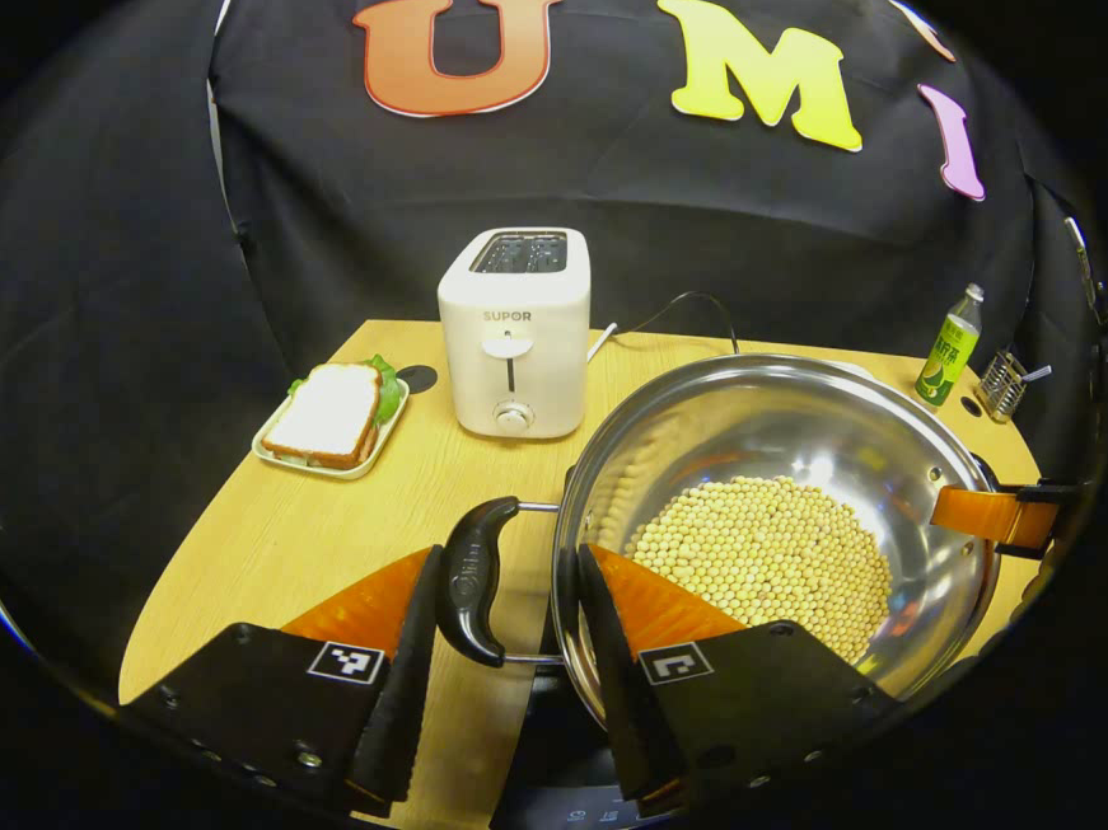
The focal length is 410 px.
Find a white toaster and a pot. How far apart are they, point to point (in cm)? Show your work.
White toaster: pixel (512, 291), depth ~ 28.0 cm
Pot: pixel (761, 415), depth ~ 21.8 cm
Difference in the image plane ~ 18.0 cm
Depth difference = 28.0 - 21.8 = 6.2 cm
Straight-line distance = sqrt(difference in the image plane**2 + depth difference**2) = sqrt(18.0**2 + 6.2**2) = 19.0 cm
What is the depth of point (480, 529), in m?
0.137
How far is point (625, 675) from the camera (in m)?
0.064
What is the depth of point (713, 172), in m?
0.474
